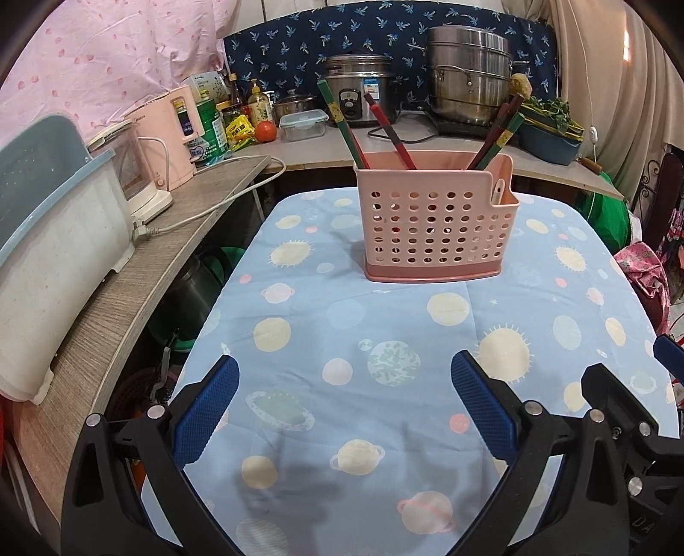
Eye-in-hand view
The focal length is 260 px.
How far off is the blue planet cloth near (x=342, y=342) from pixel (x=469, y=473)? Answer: The vector from pixel (x=469, y=473) to the blue planet cloth near (x=342, y=342) has a length of 18.4 cm.
